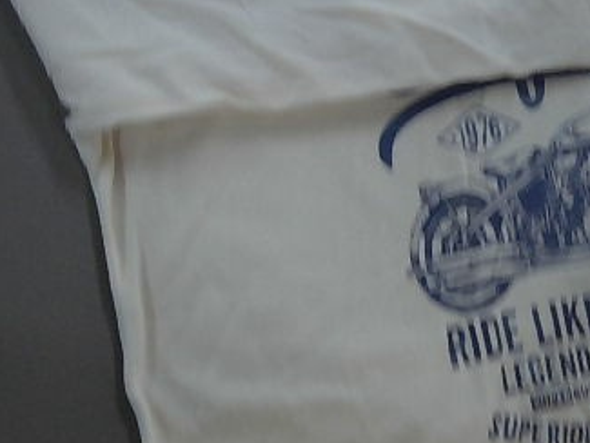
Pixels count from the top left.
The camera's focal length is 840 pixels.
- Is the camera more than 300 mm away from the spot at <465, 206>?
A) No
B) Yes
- B) Yes
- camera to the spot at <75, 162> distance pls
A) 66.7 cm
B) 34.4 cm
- B) 34.4 cm
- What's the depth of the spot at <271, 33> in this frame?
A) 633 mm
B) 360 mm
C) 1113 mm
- B) 360 mm
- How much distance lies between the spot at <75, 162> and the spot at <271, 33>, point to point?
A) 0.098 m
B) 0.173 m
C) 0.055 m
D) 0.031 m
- A) 0.098 m
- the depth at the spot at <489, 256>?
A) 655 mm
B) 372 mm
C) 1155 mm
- B) 372 mm
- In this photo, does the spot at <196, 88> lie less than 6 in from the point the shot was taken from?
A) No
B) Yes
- A) No
